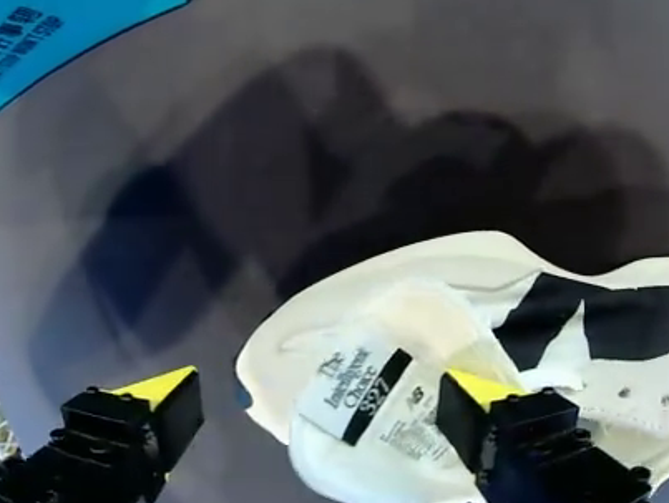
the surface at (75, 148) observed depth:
21.7 cm
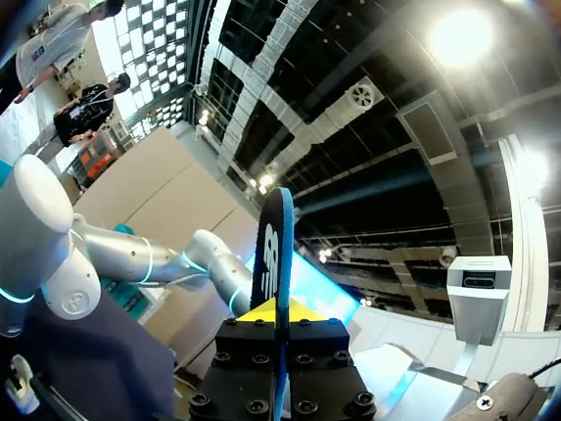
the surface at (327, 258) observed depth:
758.2 cm
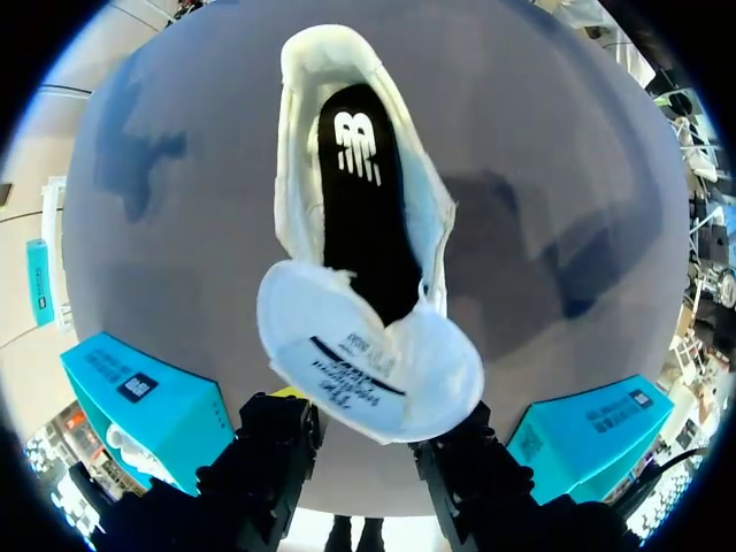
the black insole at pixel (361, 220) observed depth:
16.9 cm
